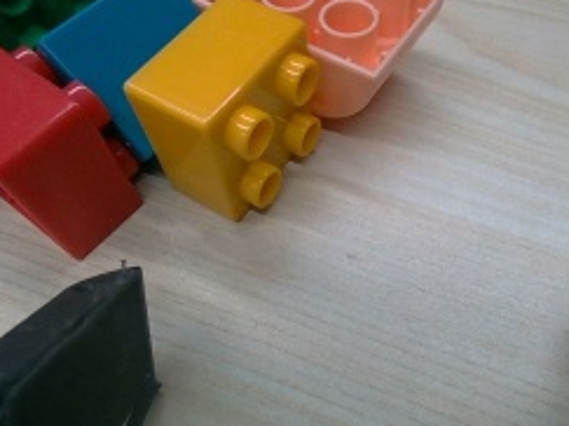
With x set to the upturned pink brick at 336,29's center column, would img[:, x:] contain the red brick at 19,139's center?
no
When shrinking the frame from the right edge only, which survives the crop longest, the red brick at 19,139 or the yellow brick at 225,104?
the red brick
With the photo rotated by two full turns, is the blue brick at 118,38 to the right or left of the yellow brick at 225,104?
left
